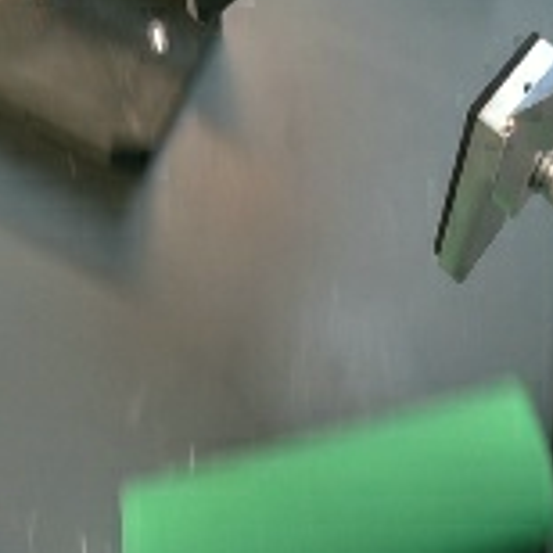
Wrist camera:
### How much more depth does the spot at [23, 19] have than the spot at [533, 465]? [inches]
3.9 inches

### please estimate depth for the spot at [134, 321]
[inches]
9.8 inches

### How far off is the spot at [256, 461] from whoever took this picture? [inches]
8.1 inches

